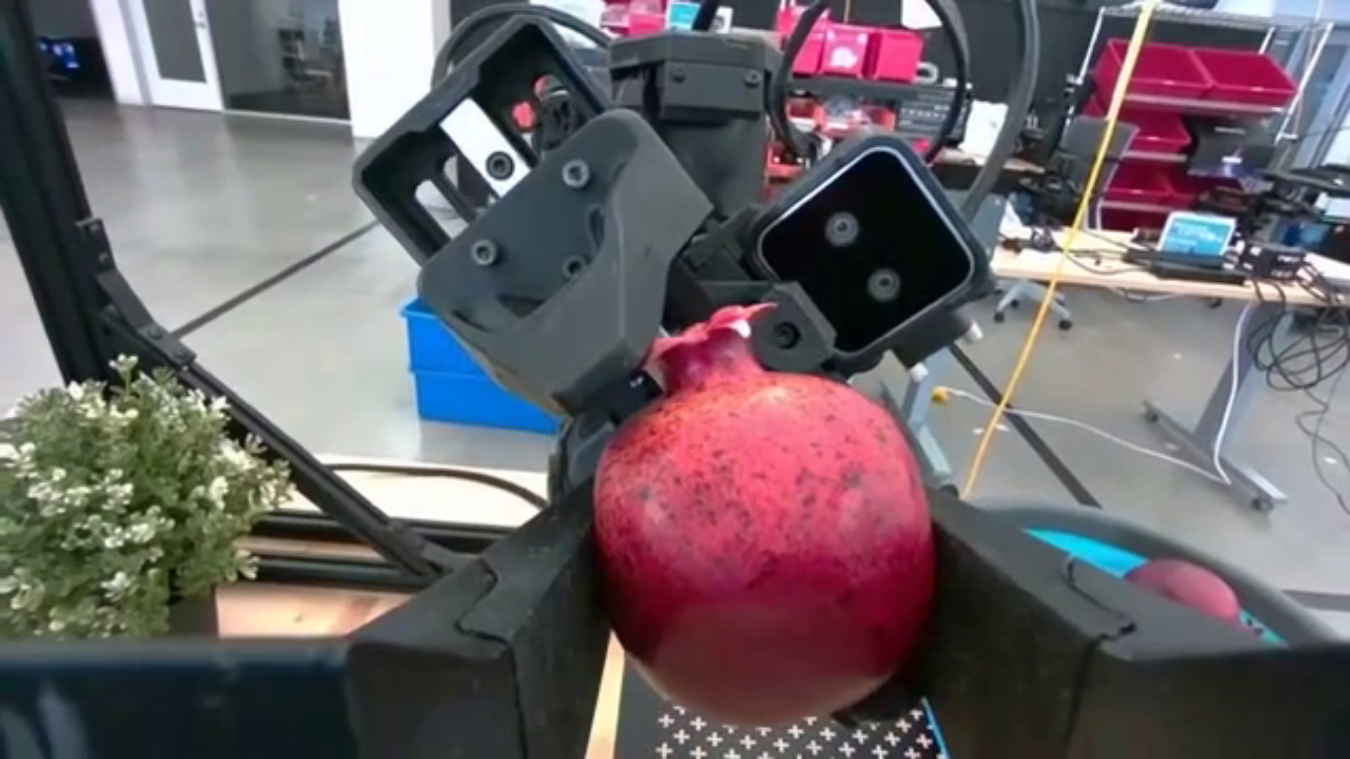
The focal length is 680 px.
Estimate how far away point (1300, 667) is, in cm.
4.0
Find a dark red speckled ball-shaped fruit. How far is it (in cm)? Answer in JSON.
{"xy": [766, 530], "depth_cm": 7.6}
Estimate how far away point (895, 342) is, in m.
0.182
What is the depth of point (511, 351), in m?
0.113
